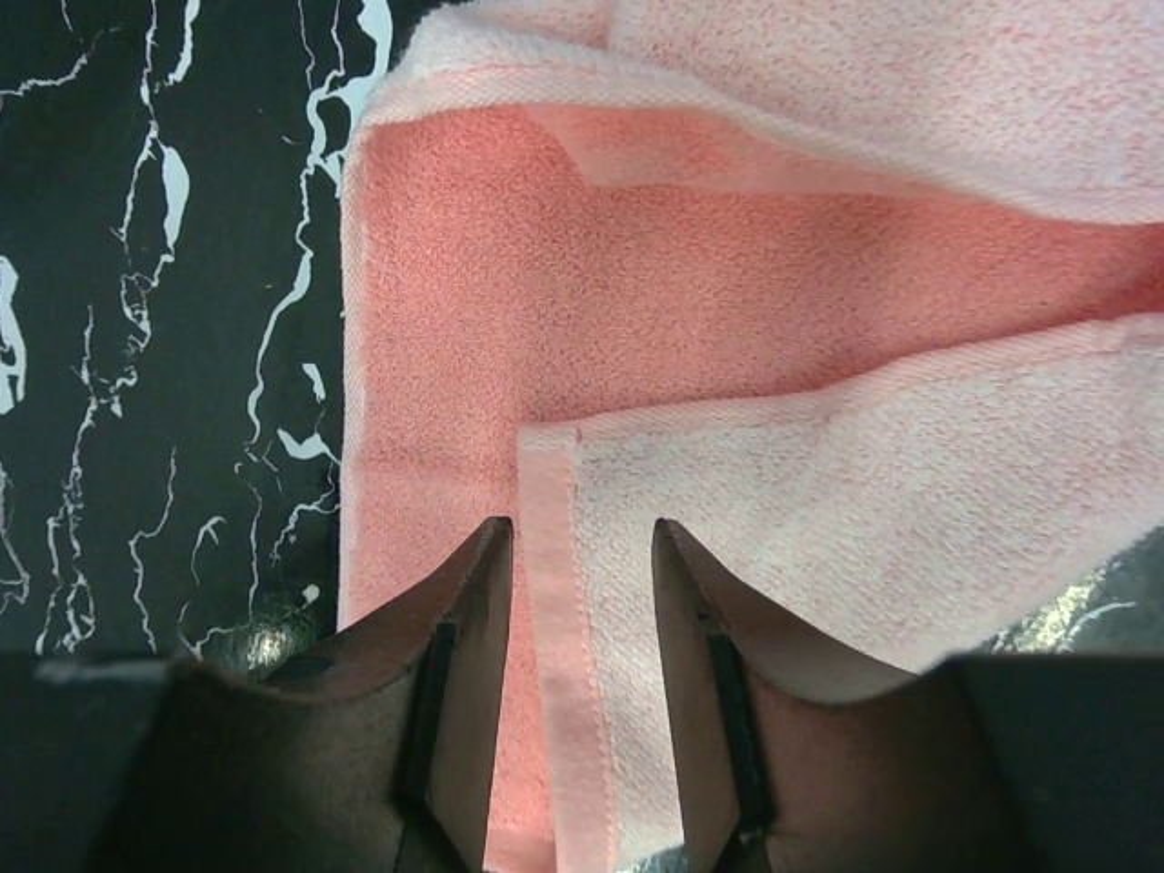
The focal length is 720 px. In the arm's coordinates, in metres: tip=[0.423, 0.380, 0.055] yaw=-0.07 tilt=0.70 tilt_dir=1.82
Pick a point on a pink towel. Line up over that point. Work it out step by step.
Pink towel: at (830, 246)
Where the gripper would land: (615, 494)
Error right in the image: about 0.048 m
Error up in the image: about 0.059 m
Image right, in the arm's axes = (cos(yaw), sin(yaw)) = (cos(-0.07), sin(-0.07)) = (0.998, -0.070)
Image up, in the arm's axes = (-sin(yaw), cos(yaw)) = (0.070, 0.998)
Move = error right * image right + error up * image up = 0.048 * (0.998, -0.070) + 0.059 * (0.070, 0.998) = (0.052, 0.056) m
New position = tip + move = (0.423, 0.380) + (0.052, 0.056) = (0.475, 0.436) m
Distance to move = sqrt(0.052^2 + 0.056^2) = 0.076 m
Lined up before the move (within 0.02 m)? 0.076 >= 0.02, so no
